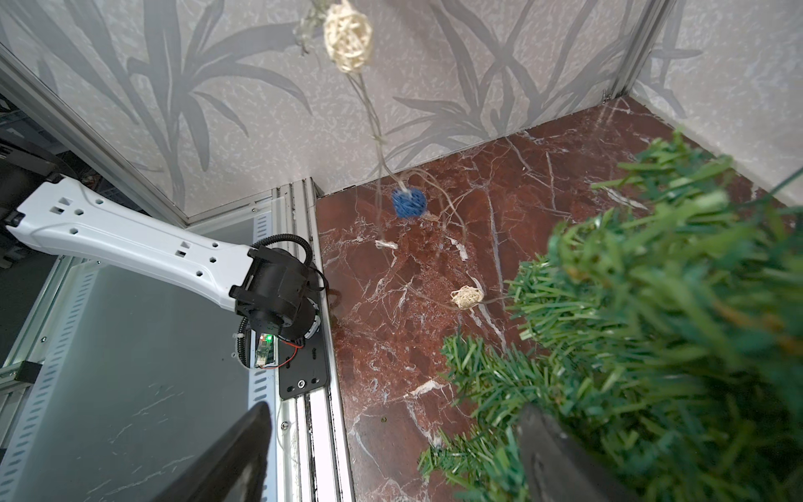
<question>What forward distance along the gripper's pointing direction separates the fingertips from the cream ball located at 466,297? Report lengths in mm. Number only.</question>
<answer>291</answer>
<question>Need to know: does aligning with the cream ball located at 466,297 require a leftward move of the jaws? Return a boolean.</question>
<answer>False</answer>
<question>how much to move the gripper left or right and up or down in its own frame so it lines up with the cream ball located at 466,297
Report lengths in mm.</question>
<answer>right: 110, down: 159</answer>
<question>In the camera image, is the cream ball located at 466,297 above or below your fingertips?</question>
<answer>Above</answer>
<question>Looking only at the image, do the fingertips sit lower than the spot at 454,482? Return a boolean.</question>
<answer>False</answer>
